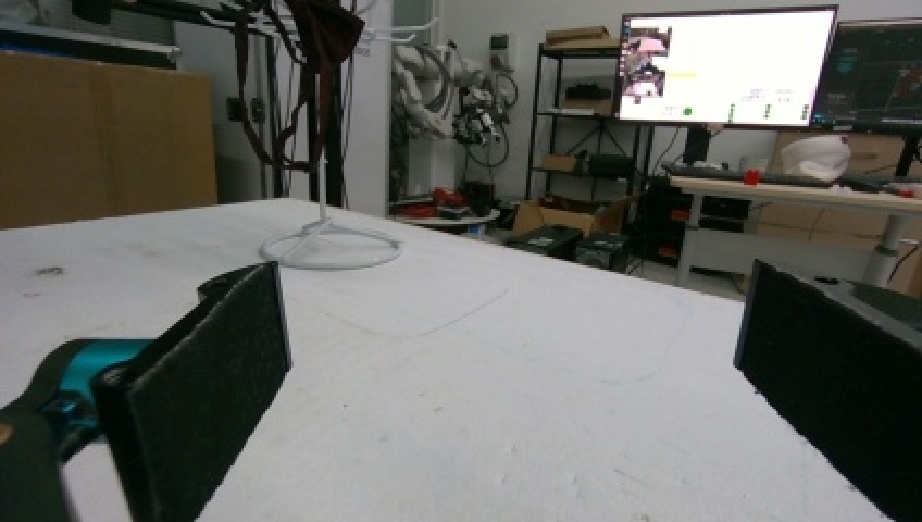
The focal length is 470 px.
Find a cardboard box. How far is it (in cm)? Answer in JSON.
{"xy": [594, 216], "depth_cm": 257.0}
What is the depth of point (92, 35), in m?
1.779
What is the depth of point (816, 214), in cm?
194.8
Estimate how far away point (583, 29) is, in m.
2.959
